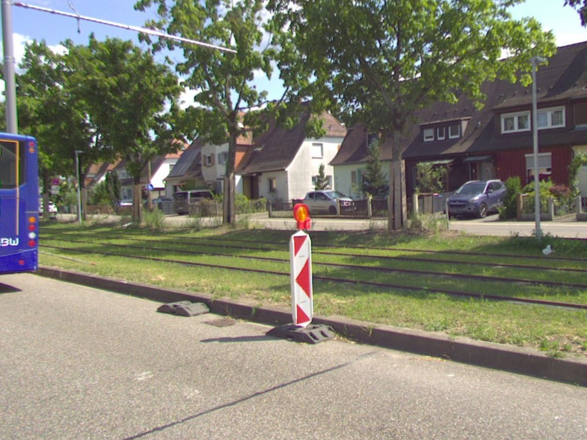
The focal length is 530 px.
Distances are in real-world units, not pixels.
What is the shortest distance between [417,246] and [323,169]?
2341 cm

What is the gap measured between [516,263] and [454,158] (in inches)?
843

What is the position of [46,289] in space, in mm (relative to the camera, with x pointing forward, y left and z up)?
(11270, 4865, -1322)

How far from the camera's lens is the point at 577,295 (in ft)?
24.6

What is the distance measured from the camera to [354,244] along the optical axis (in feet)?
54.4

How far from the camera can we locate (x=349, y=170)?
1490 inches

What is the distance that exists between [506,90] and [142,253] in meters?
24.2

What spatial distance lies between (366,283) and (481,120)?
25216 mm

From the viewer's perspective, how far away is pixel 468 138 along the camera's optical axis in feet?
102

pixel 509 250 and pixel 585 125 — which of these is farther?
pixel 585 125

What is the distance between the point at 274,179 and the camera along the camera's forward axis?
4467 cm

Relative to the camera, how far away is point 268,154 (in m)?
47.2

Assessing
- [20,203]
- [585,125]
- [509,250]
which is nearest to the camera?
[20,203]

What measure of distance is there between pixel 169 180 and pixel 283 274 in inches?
2026

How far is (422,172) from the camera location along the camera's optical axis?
2905cm

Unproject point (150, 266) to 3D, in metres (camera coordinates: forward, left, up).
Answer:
(13.68, 3.48, -1.09)

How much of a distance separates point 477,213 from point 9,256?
1957cm

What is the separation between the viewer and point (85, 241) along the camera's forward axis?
24.4m

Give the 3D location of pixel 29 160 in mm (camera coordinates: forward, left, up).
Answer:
(10876, 5042, 1121)

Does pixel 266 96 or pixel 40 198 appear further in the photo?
pixel 266 96

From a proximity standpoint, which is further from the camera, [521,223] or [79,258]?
[521,223]

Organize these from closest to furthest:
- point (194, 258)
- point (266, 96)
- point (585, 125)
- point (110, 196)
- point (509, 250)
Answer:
point (509, 250), point (194, 258), point (585, 125), point (266, 96), point (110, 196)

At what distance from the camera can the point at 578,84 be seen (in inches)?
1100
